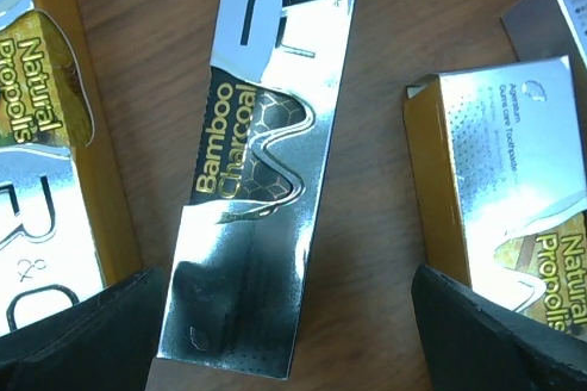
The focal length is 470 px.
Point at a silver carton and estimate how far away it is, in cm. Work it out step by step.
Pixel: (283, 24)
Edges: (203, 133), (326, 155)
Span in the image = sqrt((326 - 203)**2 + (155 - 133)**2) = 125 px
Real span ~ 4.2 cm
Depth = focal length * real span / span in the image = 470 * 4.2 / 125 = 15.8 cm
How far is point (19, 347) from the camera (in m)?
0.085
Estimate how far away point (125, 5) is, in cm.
19.8
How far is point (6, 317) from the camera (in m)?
0.160
